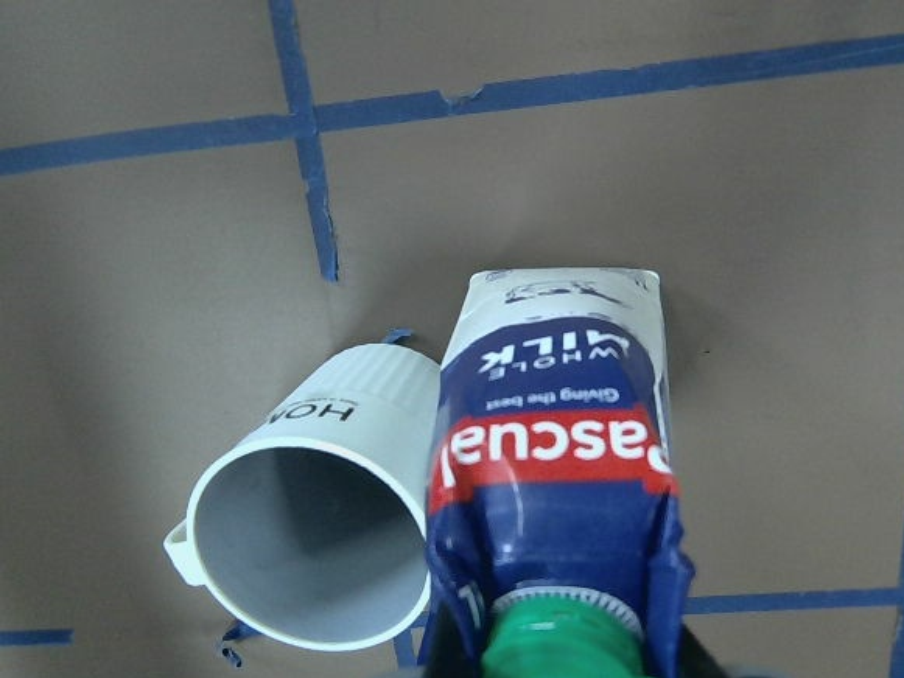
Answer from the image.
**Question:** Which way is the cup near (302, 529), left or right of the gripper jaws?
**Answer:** left

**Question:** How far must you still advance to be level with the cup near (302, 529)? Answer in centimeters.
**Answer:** 12.3 cm

